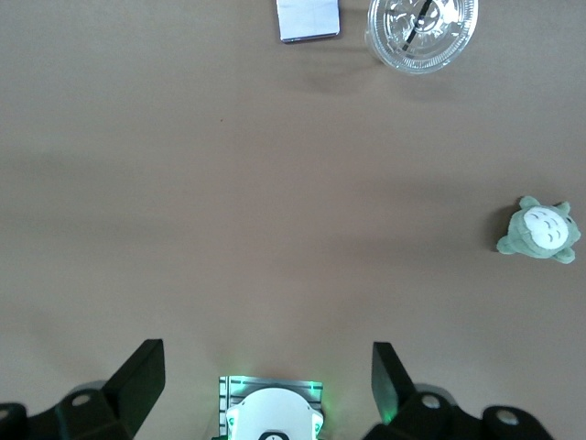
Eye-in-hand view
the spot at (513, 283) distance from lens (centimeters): 58.8
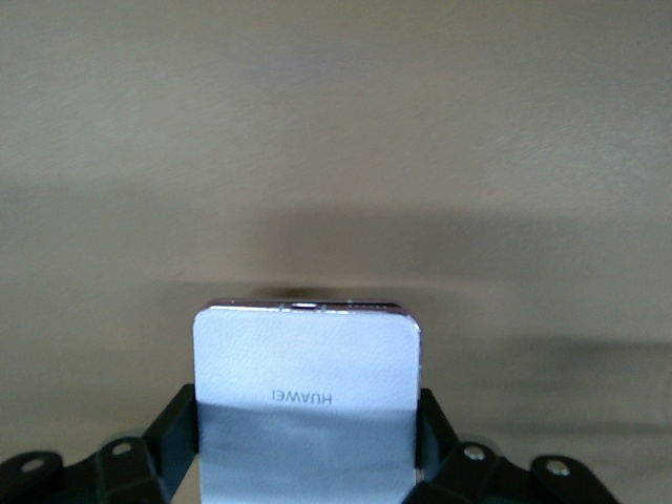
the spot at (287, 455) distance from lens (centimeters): 13.6
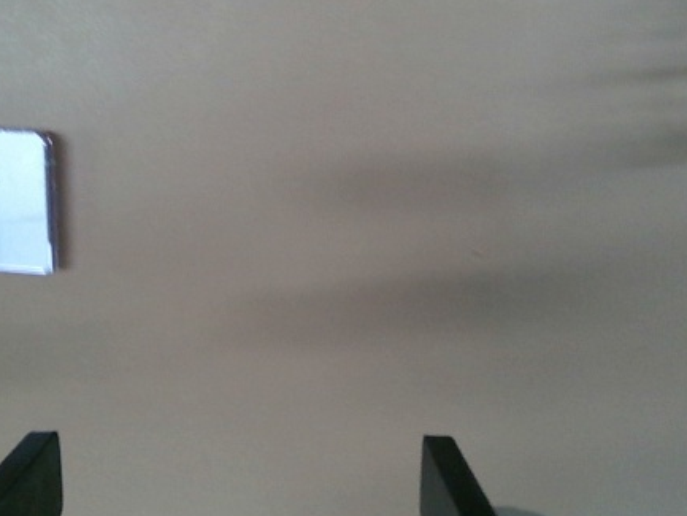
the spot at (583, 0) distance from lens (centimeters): 35.3
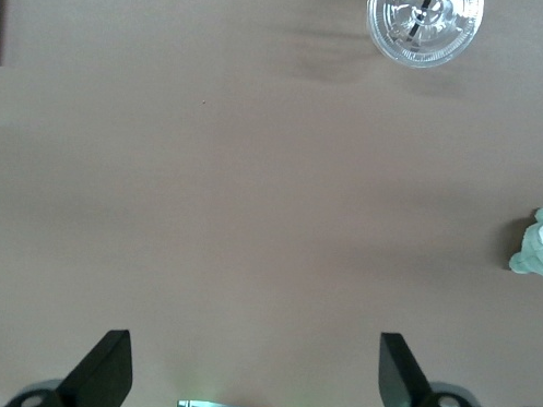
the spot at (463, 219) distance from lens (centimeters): 55.9
